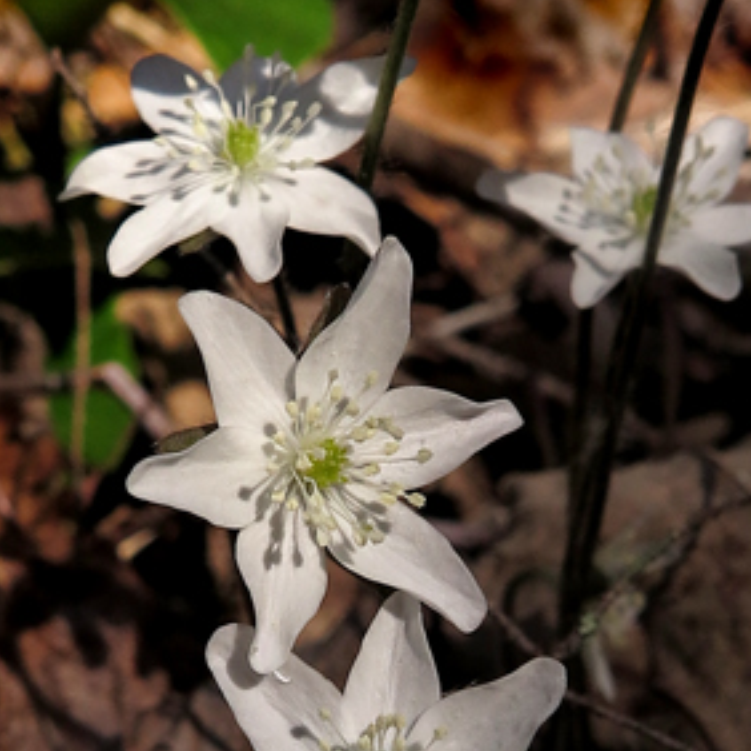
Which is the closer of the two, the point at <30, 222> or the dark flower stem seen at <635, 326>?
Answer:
The dark flower stem seen at <635, 326>.
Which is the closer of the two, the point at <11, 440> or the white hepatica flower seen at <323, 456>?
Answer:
The white hepatica flower seen at <323, 456>.
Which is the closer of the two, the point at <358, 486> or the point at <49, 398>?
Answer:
The point at <358, 486>.
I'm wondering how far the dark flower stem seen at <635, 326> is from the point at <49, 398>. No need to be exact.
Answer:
Approx. 7 cm.
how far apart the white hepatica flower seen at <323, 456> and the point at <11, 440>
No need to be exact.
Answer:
Approx. 6 cm.
